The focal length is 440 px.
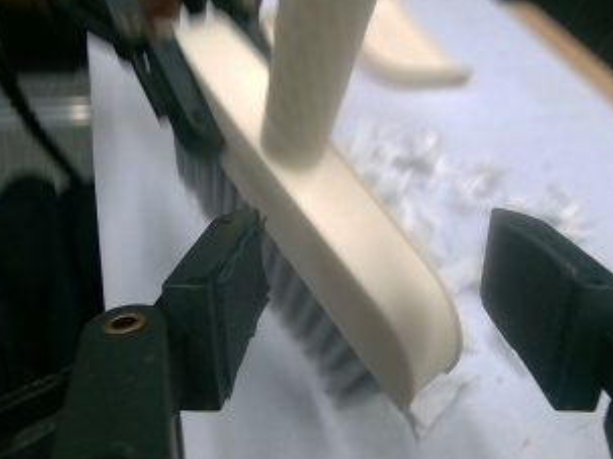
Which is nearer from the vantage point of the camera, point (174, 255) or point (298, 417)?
point (298, 417)

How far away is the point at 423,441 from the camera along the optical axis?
0.209m

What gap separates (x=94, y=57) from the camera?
14.13 inches

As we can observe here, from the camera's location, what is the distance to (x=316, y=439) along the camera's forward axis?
20.4 centimetres

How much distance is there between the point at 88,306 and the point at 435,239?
0.221 m

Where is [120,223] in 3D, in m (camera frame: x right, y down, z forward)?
(-0.108, -0.004, 0.265)

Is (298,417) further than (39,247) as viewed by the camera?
No

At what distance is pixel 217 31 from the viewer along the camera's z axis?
0.160m

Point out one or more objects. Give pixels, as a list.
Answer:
- brush [336,219]

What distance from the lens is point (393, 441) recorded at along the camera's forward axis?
0.681 feet

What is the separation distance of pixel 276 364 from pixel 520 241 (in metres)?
0.164

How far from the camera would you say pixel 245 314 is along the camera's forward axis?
0.272ft

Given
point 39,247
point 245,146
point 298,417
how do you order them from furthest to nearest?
point 39,247 → point 298,417 → point 245,146

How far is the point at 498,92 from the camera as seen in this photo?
0.422 metres

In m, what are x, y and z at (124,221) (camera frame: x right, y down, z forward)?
(-0.106, -0.005, 0.266)

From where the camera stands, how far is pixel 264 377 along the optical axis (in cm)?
21.9

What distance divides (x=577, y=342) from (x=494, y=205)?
27.1cm

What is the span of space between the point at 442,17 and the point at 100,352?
0.553 m
